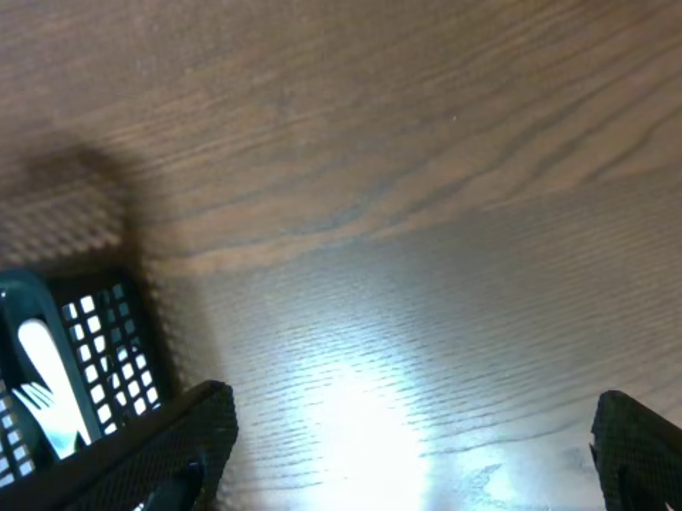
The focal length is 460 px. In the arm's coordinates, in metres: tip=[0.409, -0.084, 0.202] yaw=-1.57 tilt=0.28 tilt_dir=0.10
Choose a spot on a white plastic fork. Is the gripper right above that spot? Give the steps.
White plastic fork: at (50, 413)
Where the gripper would land: (421, 258)
Gap right in the image: about -0.263 m
Gap up in the image: about -0.115 m
Image right, in the arm's axes = (cos(yaw), sin(yaw)) = (cos(-1.57), sin(-1.57)) = (0.001, -1.000)
Image up, in the arm's axes = (-sin(yaw), cos(yaw)) = (1.000, 0.001)
Move = gap right * image right + gap up * image up = -0.263 * (0.001, -1.000) + (-0.115) * (1.000, 0.001) = (-0.115, 0.263) m
New position = tip + move = (0.409, -0.084) + (-0.115, 0.263) = (0.294, 0.179) m
Distance to move = sqrt((-0.115)^2 + 0.263^2) = 0.287 m
Lined up (within 0.02 m)? 0.287 >= 0.02, so no
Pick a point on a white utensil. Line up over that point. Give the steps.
White utensil: at (34, 335)
Where the gripper would land: (421, 258)
Gap right in the image: about -0.269 m
Gap up in the image: about -0.057 m
Image right, in the arm's axes = (cos(yaw), sin(yaw)) = (cos(-1.57), sin(-1.57)) = (0.001, -1.000)
Image up, in the arm's axes = (-sin(yaw), cos(yaw)) = (1.000, 0.001)
Move = gap right * image right + gap up * image up = -0.269 * (0.001, -1.000) + (-0.057) * (1.000, 0.001) = (-0.057, 0.269) m
New position = tip + move = (0.409, -0.084) + (-0.057, 0.269) = (0.352, 0.185) m
Distance to move = sqrt((-0.057)^2 + 0.269^2) = 0.275 m
Lined up to begin with (within 0.02 m)? 0.275 >= 0.02, so no
